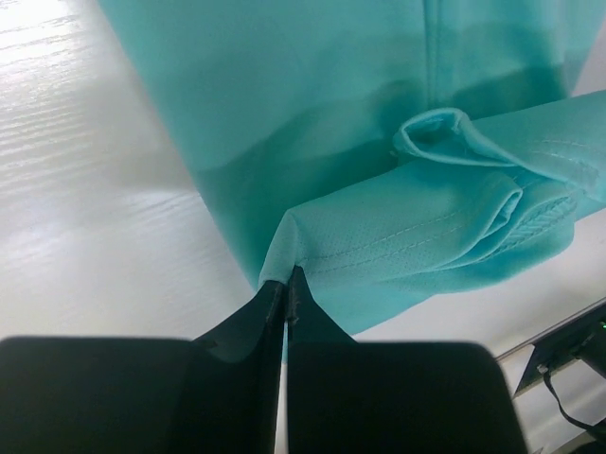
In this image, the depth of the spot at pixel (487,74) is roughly 0.190 m.
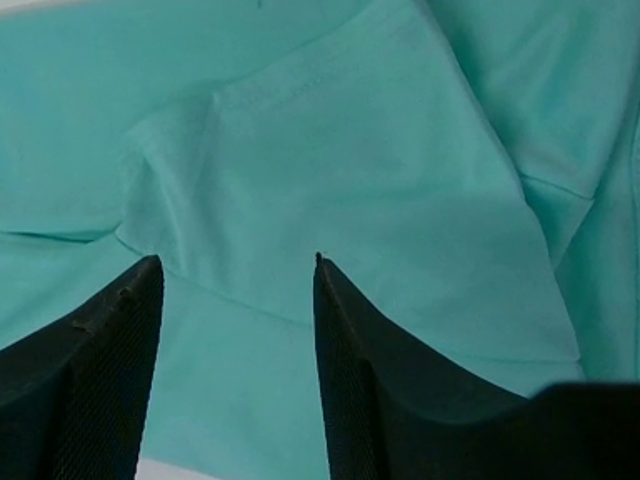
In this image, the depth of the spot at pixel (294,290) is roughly 0.266 m.
